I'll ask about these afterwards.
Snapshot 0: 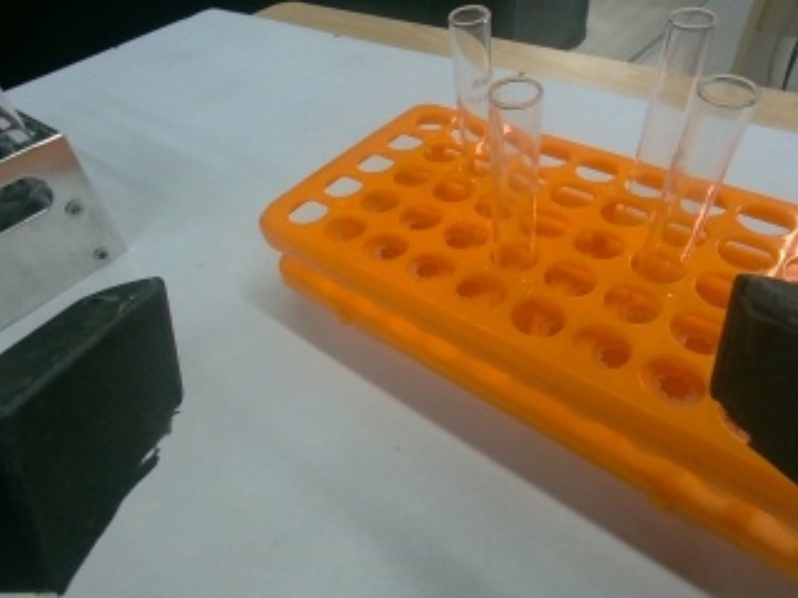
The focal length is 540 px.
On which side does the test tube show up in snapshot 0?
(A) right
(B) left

A

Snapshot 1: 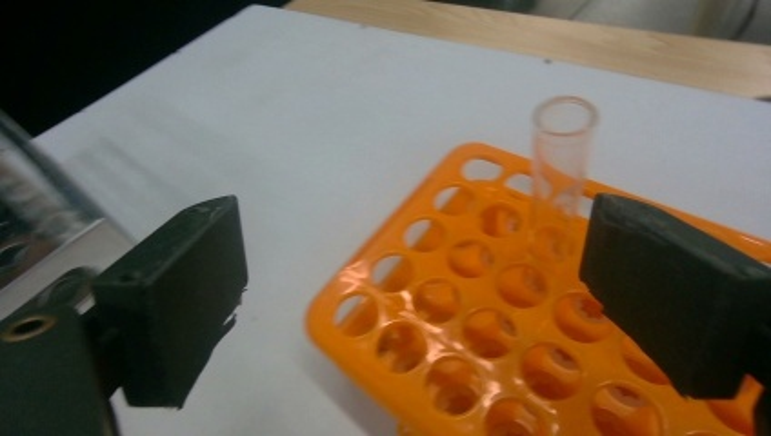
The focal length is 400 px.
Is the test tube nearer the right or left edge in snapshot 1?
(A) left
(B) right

B

